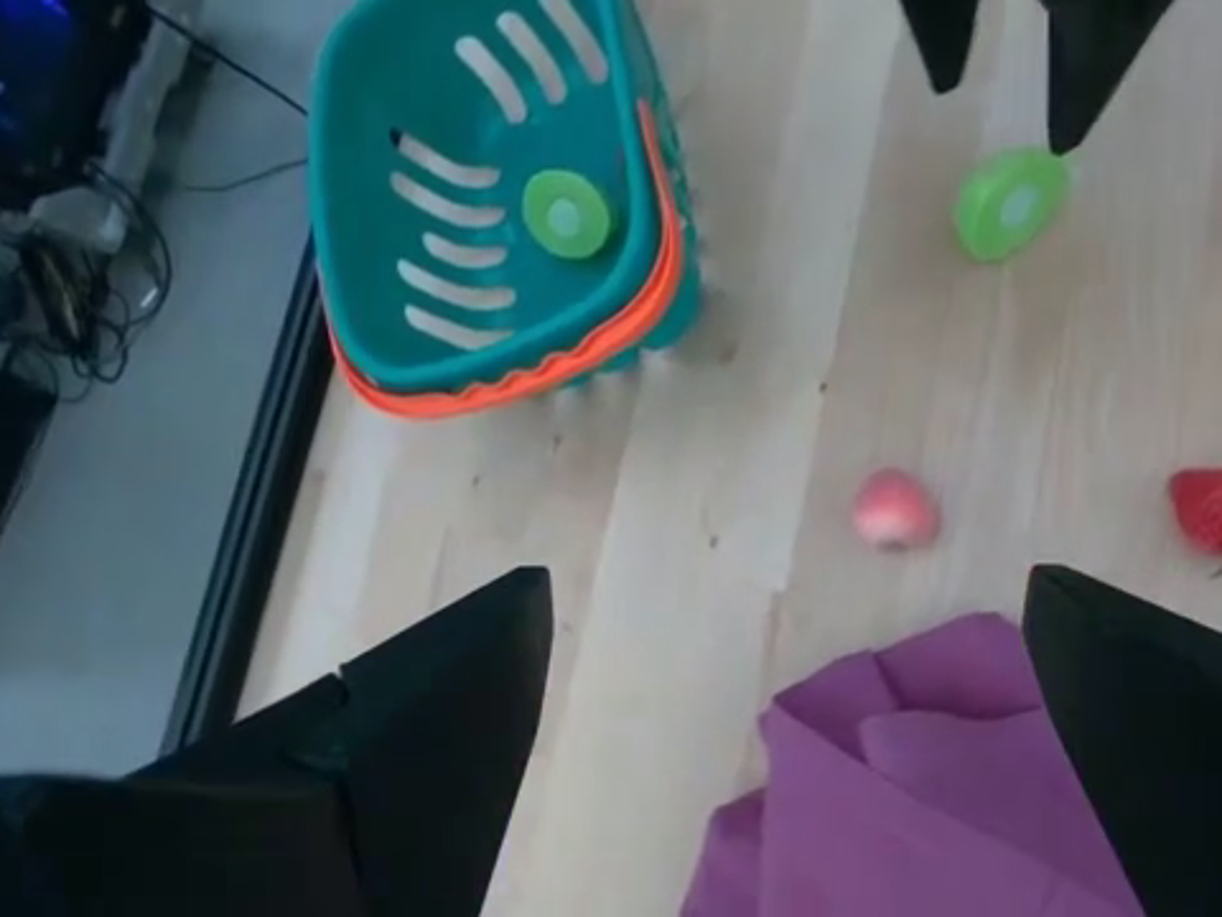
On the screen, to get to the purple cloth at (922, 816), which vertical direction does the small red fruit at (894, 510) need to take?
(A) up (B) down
B
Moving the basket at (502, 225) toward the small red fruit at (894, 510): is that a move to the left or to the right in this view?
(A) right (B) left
A
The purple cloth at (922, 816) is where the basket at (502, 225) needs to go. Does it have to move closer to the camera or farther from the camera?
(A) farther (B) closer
B
